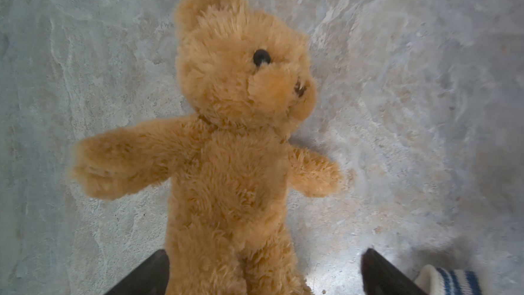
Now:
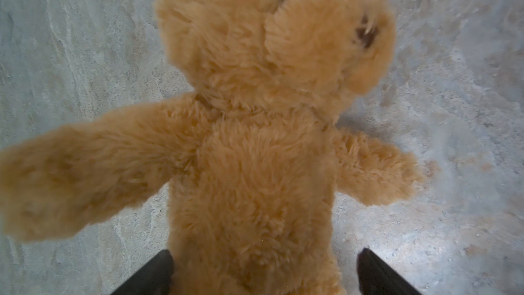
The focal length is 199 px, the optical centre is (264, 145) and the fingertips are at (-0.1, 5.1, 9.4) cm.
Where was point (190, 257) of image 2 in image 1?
[191, 221]
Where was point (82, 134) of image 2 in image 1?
[132, 133]
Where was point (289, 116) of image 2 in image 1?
[259, 131]
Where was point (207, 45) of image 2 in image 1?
[213, 87]
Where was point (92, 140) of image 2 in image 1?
[139, 137]
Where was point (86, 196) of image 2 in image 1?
[135, 171]
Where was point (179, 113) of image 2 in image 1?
[190, 125]
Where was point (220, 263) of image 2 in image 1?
[213, 222]
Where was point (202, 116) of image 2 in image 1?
[204, 128]
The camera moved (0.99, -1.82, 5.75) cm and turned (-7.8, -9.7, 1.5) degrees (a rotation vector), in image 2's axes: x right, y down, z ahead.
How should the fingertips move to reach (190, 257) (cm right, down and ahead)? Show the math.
Match in image 1: (191, 221)
Lens distortion: small
Corrected for the turn = (191, 221) rotated by (7.8, 9.7, -1.5) degrees = (231, 190)
Disparity in y = 190 - 257 = -67 px
Pixels from centre = 190 - 145 = 45 px
Depth = (focal length * move down - pixels from centre * move ahead) / disparity = (199 * (-1.82) - 45 * 5.75) / (-67) = (-362.18 - 258.75) / (-67) = -620.93 / (-67) = 9.3 cm
Right of the camera: about -3.4 cm
Down from the camera: about 4.9 cm
From the fingertips = (right, down, depth) - fingertips = (-3.4, 4.9, 9.3) - (-0.1, 5.1, 9.4) = (-3.3, -0.2, -0.1) cm
Would closing now pinch that exact spot? maybe
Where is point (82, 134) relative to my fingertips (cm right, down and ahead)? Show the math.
Match in image 1: (132, 133)
Lens distortion: small
Corrected for the turn = (132, 133) rotated by (7.8, 9.7, -1.5) degrees = (174, 111)
Disparity in x = 174 - 82 = 92 px
Pixels from centre = 174 - 264 = -90 px
Depth = (focal length * move right - pixels from centre * move ahead) / disparity = (199 * 0.99 - (-90) * 5.75) / 92 = (197.01 - (-517.5)) / 92 = 714.51 / 92 = 7.8 cm
Right of the camera = (x - centre x) * depth / focal length = (82 - 264) * 7.8 / 199 = -7.1 cm
Down from the camera = (y - centre y) * depth / focal length = (134 - 145) * 7.8 / 199 = -0.4 cm
From the fingertips = (right, down, depth) - fingertips = (-7.1, -0.4, 7.8) - (-0.1, 5.1, 9.4) = (-7.0, -5.5, -1.6) cm
Would closing now pinch that exact spot? no
